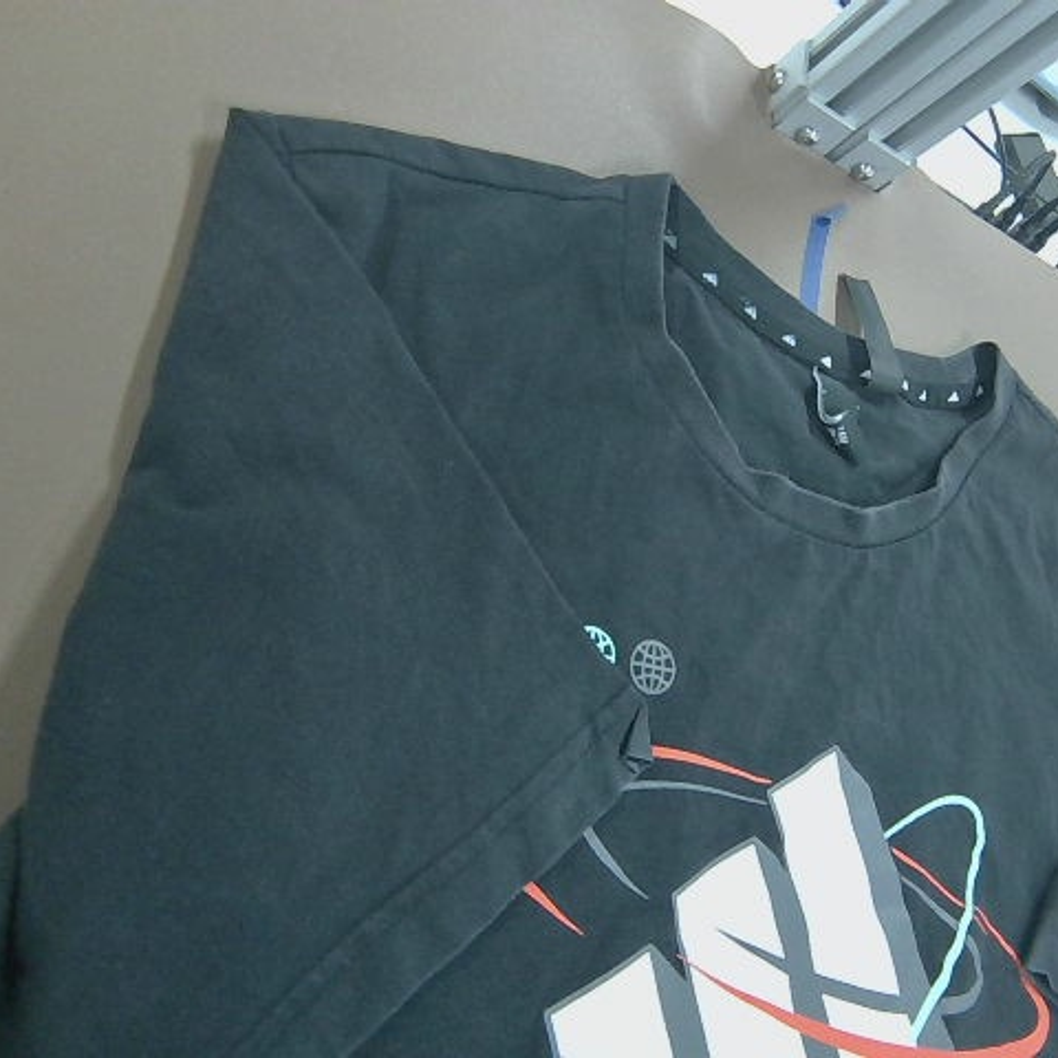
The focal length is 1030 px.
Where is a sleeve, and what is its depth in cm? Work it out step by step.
Position in the image: (333, 717)
Edge pixels: (88, 574), (642, 760)
Span in the image = sqrt((642 - 88)^2 + (760 - 574)^2) = 584 px
Actual span ≈ 16.0 cm
Depth = focal length * actual span / span in the image = 1030 * 16.0 / 584 = 28.2 cm
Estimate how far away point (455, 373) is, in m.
0.316
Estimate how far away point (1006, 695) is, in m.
0.428
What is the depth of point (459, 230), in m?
0.329
